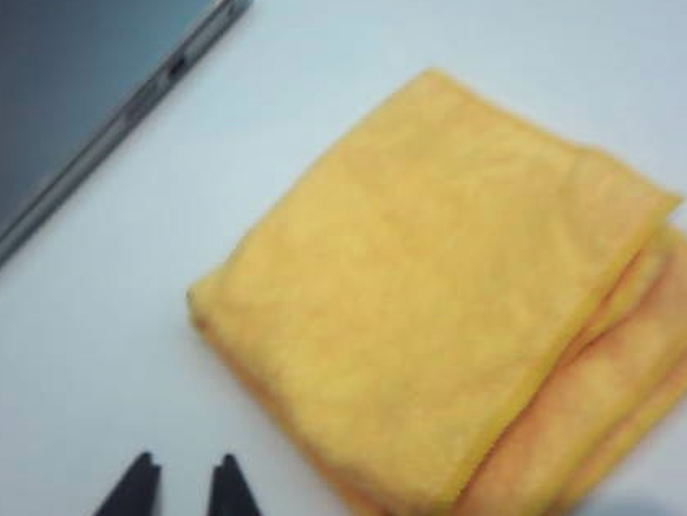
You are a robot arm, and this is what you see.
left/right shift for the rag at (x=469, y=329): Right: 8cm
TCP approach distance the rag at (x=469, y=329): 14cm
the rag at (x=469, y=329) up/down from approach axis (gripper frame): Down: 9cm
